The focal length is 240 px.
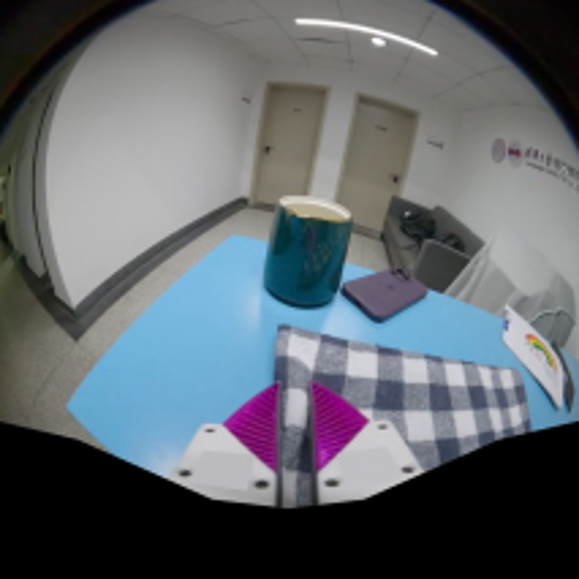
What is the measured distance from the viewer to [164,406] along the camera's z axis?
16.4 centimetres

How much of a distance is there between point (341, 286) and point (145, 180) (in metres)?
1.979

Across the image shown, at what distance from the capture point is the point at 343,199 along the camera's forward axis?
132.47 inches

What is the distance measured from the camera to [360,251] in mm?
2770

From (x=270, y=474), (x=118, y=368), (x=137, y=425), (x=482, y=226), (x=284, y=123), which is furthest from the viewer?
(x=284, y=123)

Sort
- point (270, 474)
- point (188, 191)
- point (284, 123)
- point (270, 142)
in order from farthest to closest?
point (270, 142)
point (284, 123)
point (188, 191)
point (270, 474)

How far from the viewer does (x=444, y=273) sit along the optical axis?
4.965ft

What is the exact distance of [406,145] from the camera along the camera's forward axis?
268.7 cm

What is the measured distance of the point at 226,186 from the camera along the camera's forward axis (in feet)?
9.869

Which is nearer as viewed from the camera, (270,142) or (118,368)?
(118,368)

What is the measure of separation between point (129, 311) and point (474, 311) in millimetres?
1833

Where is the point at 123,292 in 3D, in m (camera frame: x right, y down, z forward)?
(-1.293, 0.016, 1.526)

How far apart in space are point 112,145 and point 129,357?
1754 mm

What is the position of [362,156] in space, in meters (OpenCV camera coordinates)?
(1.069, -1.945, 2.960)

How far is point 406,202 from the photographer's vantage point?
2.848 m

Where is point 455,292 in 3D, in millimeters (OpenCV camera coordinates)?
(985, 12, 1162)

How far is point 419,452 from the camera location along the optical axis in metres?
0.137

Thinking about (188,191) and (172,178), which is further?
(188,191)

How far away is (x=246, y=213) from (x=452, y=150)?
10.866 ft

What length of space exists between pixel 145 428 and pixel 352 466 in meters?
0.167

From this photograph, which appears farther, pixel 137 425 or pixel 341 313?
pixel 341 313

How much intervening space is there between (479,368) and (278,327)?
0.264 metres

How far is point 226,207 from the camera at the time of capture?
312.4cm
